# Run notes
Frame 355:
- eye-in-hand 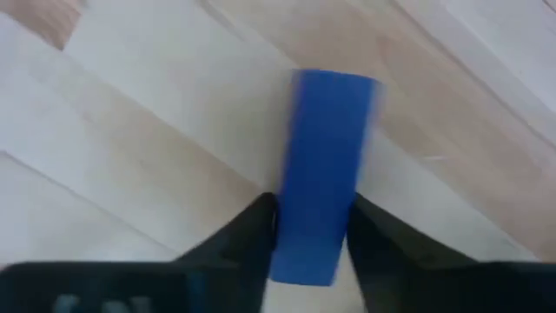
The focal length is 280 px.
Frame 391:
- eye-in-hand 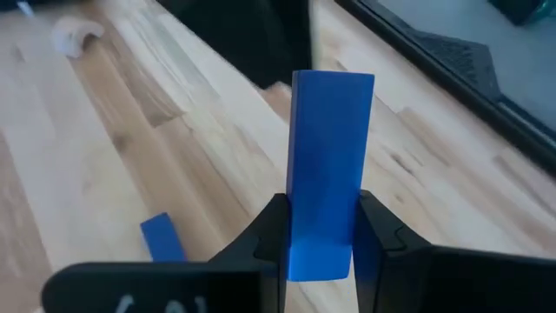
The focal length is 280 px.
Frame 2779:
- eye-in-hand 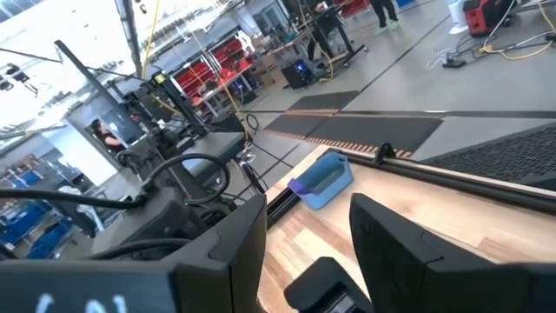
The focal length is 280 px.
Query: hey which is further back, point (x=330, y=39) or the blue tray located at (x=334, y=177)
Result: point (x=330, y=39)
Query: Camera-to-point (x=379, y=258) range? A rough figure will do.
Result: approximately 3 inches
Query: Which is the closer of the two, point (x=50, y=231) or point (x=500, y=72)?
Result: point (x=500, y=72)
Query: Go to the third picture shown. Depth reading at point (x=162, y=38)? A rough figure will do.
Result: approximately 183 inches
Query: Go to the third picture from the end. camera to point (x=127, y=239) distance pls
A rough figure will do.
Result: approximately 4 inches
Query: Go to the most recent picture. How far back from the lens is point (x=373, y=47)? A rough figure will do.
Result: approximately 202 inches
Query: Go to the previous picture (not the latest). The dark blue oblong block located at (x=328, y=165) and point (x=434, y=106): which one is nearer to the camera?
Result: the dark blue oblong block located at (x=328, y=165)
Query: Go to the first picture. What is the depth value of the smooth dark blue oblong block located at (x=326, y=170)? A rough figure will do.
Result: approximately 3 inches
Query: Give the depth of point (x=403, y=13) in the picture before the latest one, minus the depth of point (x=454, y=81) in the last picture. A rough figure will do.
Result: -26 inches
